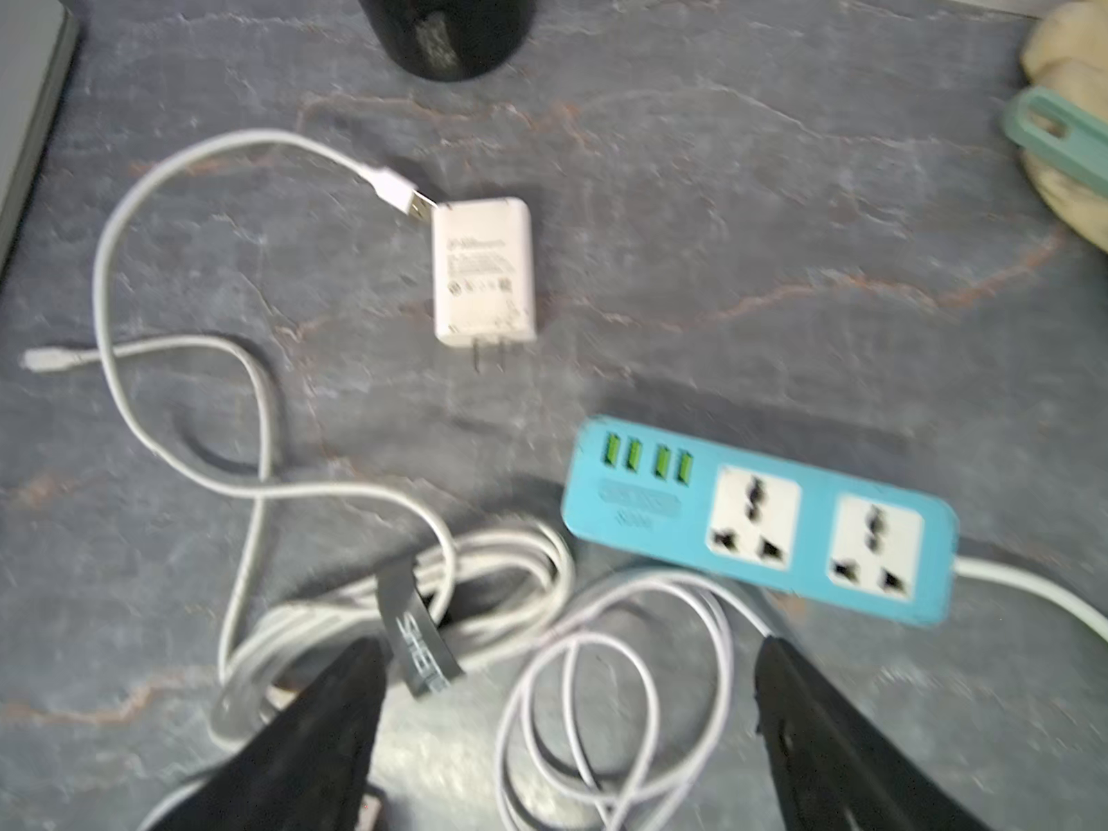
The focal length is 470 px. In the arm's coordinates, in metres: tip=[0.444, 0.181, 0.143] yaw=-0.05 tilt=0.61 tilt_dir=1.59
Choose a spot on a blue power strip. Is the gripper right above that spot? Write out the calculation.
Blue power strip: at (845, 541)
Spot straight below the gripper: (574, 571)
Offset right in the picture: about 0.110 m
Offset up in the picture: about 0.015 m
Picture right, in the arm's axes = (cos(yaw), sin(yaw)) = (cos(-0.05), sin(-0.05)) = (0.999, -0.050)
Picture up, in the arm's axes = (-sin(yaw), cos(yaw)) = (0.050, 0.999)
Move = offset right * picture right + offset up * picture up = 0.110 * (0.999, -0.050) + 0.015 * (0.050, 0.999) = (0.111, 0.009) m
Goal = tip + move = (0.444, 0.181) + (0.111, 0.009) = (0.555, 0.190) m
Length of the move = sqrt(0.111^2 + 0.009^2) = 0.111 m
Lined up (within 0.02 m)? 0.111 >= 0.02, so no
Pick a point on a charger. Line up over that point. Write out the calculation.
Charger: at (480, 232)
Spot straight below the gripper: (574, 571)
Offset right in the picture: about -0.045 m
Offset up in the picture: about 0.143 m
Picture right, in the arm's axes = (cos(yaw), sin(yaw)) = (cos(-0.05), sin(-0.05)) = (0.999, -0.050)
Picture up, in the arm's axes = (-sin(yaw), cos(yaw)) = (0.050, 0.999)
Move = offset right * picture right + offset up * picture up = -0.045 * (0.999, -0.050) + 0.143 * (0.050, 0.999) = (-0.038, 0.145) m
Goal = tip + move = (0.444, 0.181) + (-0.038, 0.145) = (0.406, 0.326) m
Length of the move = sqrt((-0.038)^2 + 0.145^2) = 0.150 m
Lined up already (within 0.02 m)? 0.150 >= 0.02, so no
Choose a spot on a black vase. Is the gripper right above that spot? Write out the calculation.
Black vase: at (448, 39)
Spot straight below the gripper: (574, 571)
Offset right in the picture: about -0.064 m
Offset up in the picture: about 0.235 m
Picture right, in the arm's axes = (cos(yaw), sin(yaw)) = (cos(-0.05), sin(-0.05)) = (0.999, -0.050)
Picture up, in the arm's axes = (-sin(yaw), cos(yaw)) = (0.050, 0.999)
Move = offset right * picture right + offset up * picture up = -0.064 * (0.999, -0.050) + 0.235 * (0.050, 0.999) = (-0.052, 0.238) m
Goal = tip + move = (0.444, 0.181) + (-0.052, 0.238) = (0.392, 0.419) m
Length of the move = sqrt((-0.052)^2 + 0.238^2) = 0.244 m
Lined up (within 0.02 m)? 0.244 >= 0.02, so no
